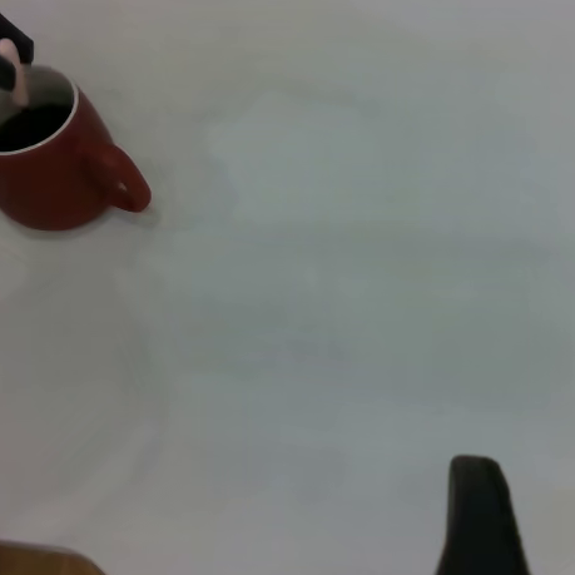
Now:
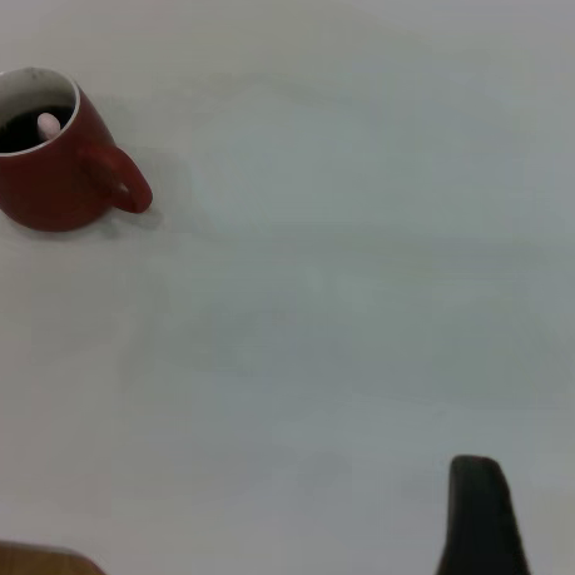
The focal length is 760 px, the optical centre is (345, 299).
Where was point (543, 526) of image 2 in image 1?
[542, 525]
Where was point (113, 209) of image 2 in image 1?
[111, 208]
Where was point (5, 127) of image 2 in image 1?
[3, 126]
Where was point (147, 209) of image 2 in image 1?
[146, 208]
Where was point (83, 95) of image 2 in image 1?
[81, 95]
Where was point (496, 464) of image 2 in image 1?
[496, 464]
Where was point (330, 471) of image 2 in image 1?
[329, 470]
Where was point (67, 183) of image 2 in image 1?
[65, 182]
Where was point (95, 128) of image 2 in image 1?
[94, 127]
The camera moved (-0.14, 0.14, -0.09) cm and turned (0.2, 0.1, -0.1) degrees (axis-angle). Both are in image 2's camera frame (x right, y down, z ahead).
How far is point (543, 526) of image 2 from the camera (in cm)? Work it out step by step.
Same point in image 1: (542, 525)
Lens distortion: small
With the camera's turn undone = (542, 525) rotated by (-0.2, -0.1, 0.1) degrees = (540, 528)
Disparity in x = 540 - 543 = -3 px, too small to triangulate
Depth ~ 46.6 cm
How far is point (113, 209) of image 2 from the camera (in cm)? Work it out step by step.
Same point in image 1: (111, 208)
Lens distortion: small
With the camera's turn undone = (111, 208) rotated by (-0.2, -0.1, 0.1) degrees = (110, 210)
Disparity in x = 110 - 113 = -3 px, too small to triangulate
Depth ~ 58.0 cm
